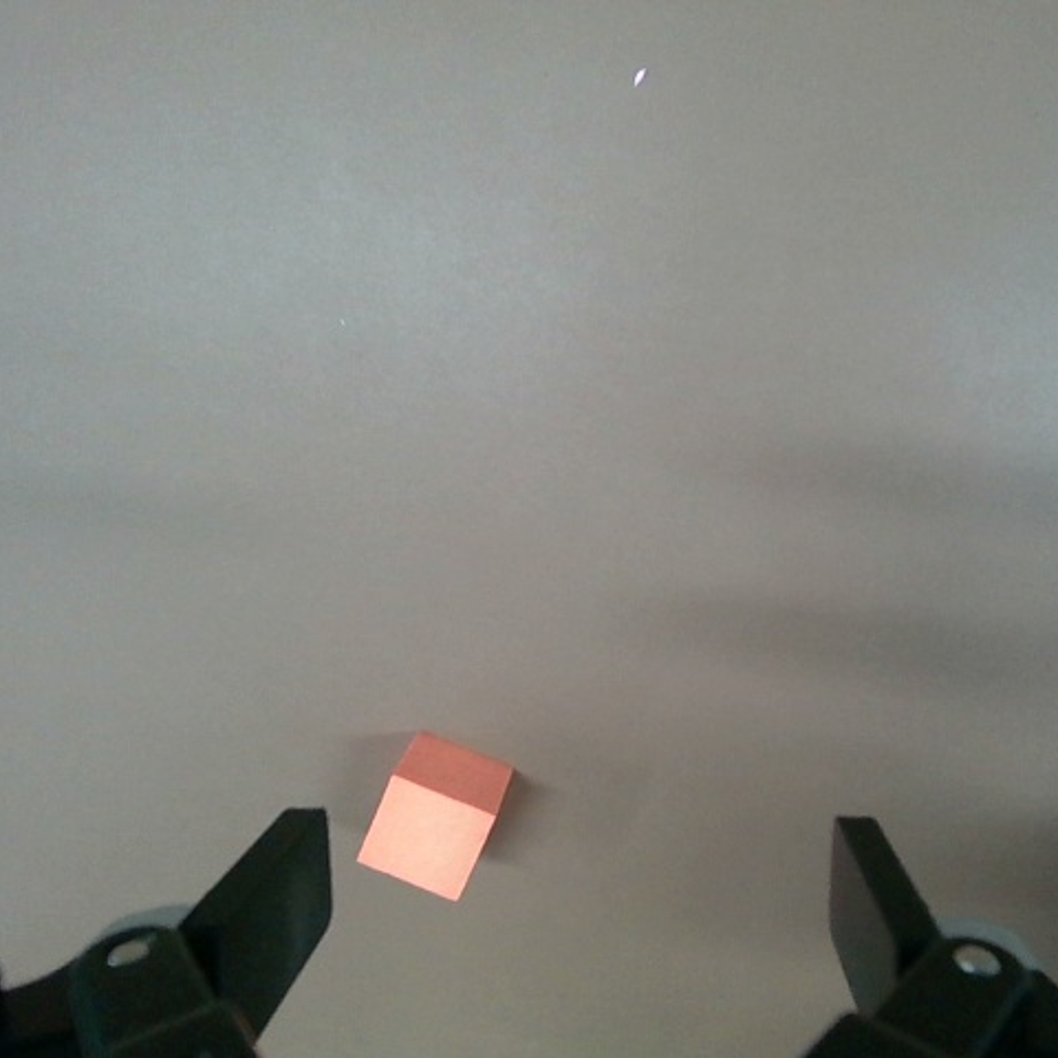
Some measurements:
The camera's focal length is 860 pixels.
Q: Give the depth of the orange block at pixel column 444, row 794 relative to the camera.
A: about 47.7 cm
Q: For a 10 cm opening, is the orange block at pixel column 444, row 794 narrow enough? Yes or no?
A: yes
